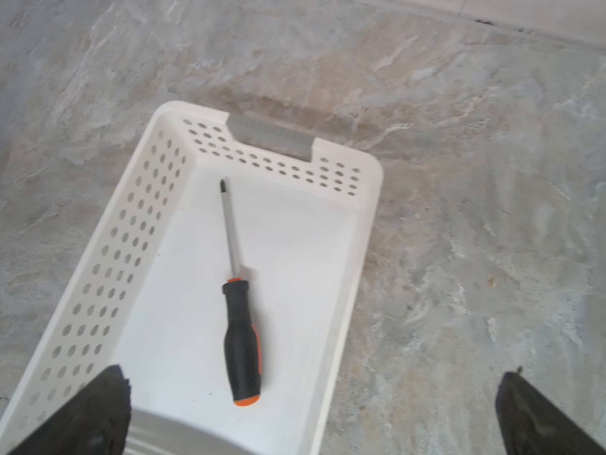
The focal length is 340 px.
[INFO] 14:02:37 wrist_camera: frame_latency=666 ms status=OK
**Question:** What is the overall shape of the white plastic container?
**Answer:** The container is rectangular with rounded corners.

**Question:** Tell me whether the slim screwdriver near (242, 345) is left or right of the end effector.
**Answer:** left

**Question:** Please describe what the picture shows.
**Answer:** The picture shows a screwdriver with a black and orange handle lying in a white perforated plastic bin on a grey, stone-patterned surface, with dark gripper tips at the lower edges.

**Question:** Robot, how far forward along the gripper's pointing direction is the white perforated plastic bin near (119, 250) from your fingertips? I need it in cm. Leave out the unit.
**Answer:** 18.1

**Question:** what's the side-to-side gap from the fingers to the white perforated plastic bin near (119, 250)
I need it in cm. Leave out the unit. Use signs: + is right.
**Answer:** -19.4

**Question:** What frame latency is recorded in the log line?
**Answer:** The recorded frame latency is 666 ms.

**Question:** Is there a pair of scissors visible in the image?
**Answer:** No, there is no pair of scissors visible in the image.

